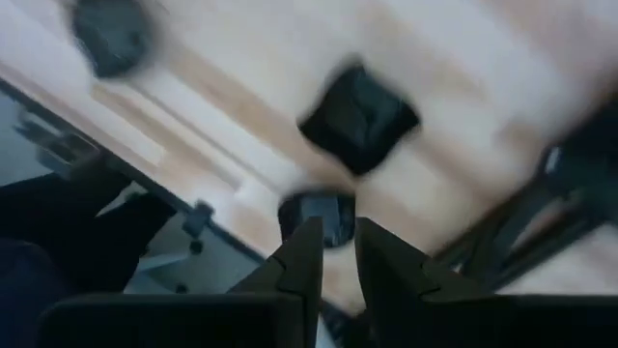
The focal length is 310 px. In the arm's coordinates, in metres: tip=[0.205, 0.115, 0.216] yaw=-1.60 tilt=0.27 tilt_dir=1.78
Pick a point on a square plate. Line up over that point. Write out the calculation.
Square plate: pixel (359, 118)
Going straight down, the gripper lands at: (378, 107)
Offset right in the image ~ -0.016 m
Offset up in the image ~ -0.009 m
Image right, in the arm's axes = (cos(yaw), sin(yaw)) = (cos(-1.60), sin(-1.60)) = (-0.029, -1.000)
Image up, in the arm's axes = (-sin(yaw), cos(yaw)) = (1.000, -0.029)
Move = offset right * image right + offset up * image up = -0.016 * (-0.029, -1.000) + (-0.009) * (1.000, -0.029) = (-0.009, 0.016) m
Target = tip + move = (0.205, 0.115) + (-0.009, 0.016) = (0.196, 0.131) m
Distance to move = sqrt((-0.009)**2 + 0.016**2) = 0.018 m
Lined up before the move (within 0.02 m)? 0.018 < 0.02, so yes
